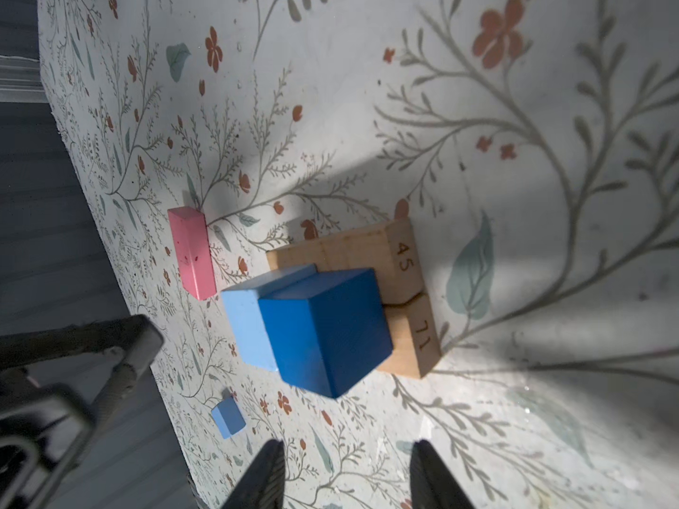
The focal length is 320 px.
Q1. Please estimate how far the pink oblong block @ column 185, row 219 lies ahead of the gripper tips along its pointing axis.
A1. 15.1 centimetres

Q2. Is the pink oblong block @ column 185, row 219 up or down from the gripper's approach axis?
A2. up

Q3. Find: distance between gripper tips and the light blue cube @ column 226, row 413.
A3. 23.7 centimetres

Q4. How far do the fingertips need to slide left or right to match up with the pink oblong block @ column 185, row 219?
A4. left 10.9 centimetres

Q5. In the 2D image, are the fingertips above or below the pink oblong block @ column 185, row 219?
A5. below

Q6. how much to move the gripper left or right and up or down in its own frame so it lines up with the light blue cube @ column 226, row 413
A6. left 10.9 centimetres, down 15.0 centimetres

